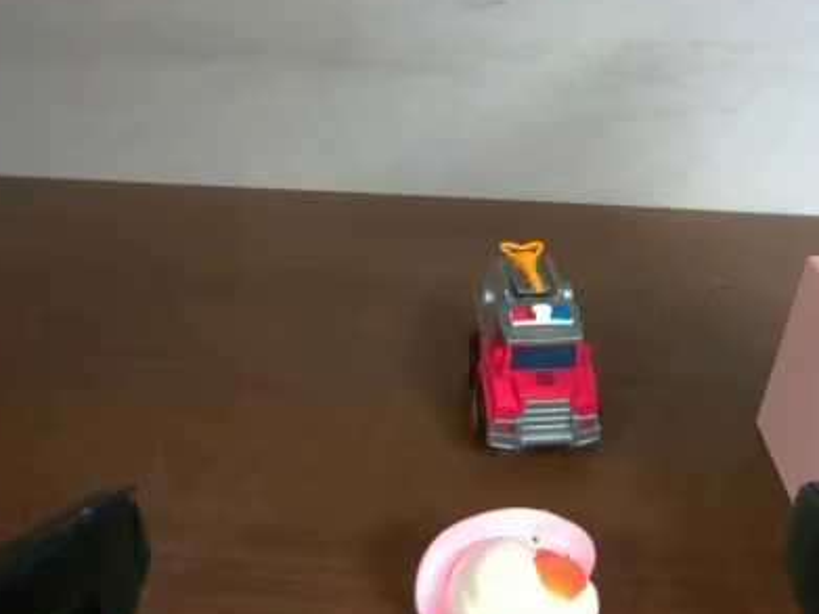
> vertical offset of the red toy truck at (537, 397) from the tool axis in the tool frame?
12.5cm down
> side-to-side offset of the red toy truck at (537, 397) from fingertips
3.3cm right
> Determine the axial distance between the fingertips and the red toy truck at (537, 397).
approx. 20.5cm
